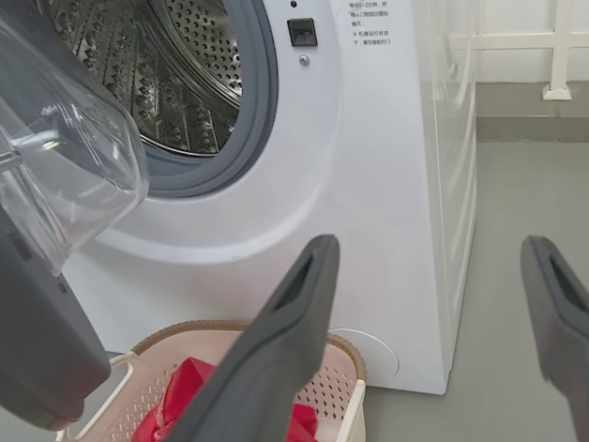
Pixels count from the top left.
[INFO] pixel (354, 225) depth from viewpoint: 43.6 cm
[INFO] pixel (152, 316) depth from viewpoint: 66.0 cm
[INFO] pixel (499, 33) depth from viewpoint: 102.3 cm
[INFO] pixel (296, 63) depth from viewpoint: 38.2 cm
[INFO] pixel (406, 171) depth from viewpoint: 37.9 cm
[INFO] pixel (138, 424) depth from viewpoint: 58.5 cm
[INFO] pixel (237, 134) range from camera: 44.5 cm
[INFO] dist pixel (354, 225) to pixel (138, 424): 34.3 cm
